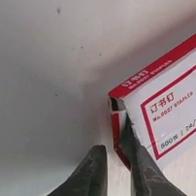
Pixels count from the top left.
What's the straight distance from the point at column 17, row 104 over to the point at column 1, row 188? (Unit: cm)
about 2.8 centimetres

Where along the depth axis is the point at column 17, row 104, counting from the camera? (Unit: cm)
about 13.0 centimetres

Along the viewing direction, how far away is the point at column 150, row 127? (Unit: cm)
about 14.6 centimetres

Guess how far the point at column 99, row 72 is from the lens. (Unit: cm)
about 14.3 centimetres

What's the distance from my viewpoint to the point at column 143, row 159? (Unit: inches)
about 5.0 inches

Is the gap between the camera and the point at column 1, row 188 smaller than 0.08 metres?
nope

